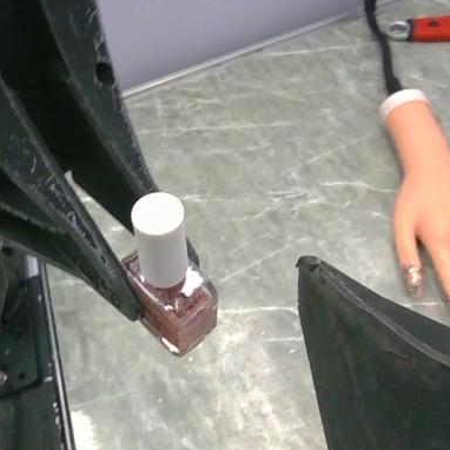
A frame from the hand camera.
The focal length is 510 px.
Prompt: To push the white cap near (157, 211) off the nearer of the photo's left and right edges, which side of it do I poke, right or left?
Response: right

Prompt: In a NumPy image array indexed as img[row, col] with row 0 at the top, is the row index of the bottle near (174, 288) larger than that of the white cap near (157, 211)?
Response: yes

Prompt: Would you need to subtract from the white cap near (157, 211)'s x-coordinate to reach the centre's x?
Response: no

